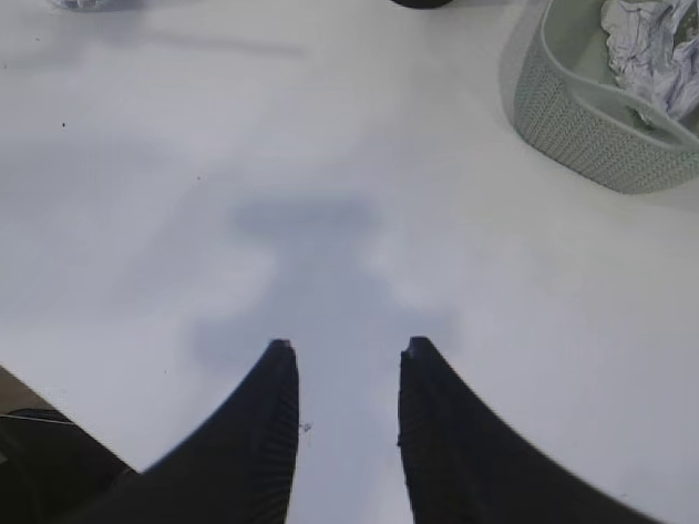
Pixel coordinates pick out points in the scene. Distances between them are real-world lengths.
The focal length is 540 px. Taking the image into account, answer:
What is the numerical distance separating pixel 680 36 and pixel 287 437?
456mm

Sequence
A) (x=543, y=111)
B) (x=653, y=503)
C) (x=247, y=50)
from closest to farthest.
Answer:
(x=653, y=503)
(x=543, y=111)
(x=247, y=50)

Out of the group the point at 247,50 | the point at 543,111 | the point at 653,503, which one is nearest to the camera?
the point at 653,503

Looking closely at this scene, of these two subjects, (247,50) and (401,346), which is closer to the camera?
(401,346)

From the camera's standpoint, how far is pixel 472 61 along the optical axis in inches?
17.17

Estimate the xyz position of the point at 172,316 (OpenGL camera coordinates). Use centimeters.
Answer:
(-11.2, -3.4, -34.7)

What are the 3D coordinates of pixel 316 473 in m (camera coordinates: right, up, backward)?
(-0.019, -0.121, -0.319)

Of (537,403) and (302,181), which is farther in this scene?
(302,181)

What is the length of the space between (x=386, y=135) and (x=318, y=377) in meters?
0.185

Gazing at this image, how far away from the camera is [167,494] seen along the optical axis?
6.7cm

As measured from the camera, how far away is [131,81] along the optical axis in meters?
0.409

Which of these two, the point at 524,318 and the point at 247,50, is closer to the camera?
the point at 524,318

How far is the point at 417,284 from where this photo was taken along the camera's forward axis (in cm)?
36.5

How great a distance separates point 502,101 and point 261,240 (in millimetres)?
218

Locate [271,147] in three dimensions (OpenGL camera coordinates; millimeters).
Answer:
(-57, 84, -396)

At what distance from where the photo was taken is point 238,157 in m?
0.391

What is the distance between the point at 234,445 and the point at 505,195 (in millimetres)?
349

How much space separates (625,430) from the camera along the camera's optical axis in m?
0.339

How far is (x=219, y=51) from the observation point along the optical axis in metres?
0.423

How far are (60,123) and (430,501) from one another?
1.308 feet

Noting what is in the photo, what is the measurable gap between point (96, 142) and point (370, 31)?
22.9 cm

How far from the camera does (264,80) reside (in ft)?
1.366

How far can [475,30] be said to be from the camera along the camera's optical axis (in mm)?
448
